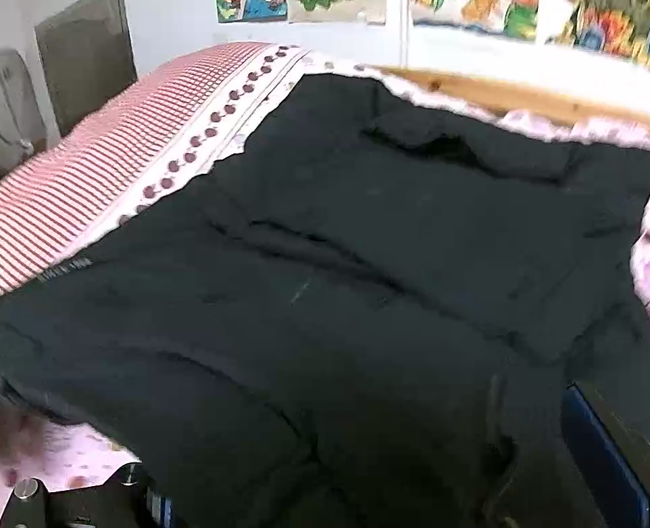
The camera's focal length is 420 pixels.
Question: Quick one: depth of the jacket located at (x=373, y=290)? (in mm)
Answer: Roughly 300 millimetres.

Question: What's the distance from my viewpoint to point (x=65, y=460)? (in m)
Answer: 0.251 metres.

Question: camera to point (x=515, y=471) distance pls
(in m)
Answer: It's 0.193 metres away.

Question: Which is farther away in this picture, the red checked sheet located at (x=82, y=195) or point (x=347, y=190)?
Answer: My answer is the red checked sheet located at (x=82, y=195).

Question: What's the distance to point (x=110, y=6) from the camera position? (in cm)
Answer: It's 116.6 centimetres away.

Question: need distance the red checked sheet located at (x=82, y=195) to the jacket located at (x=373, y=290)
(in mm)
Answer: 405 millimetres

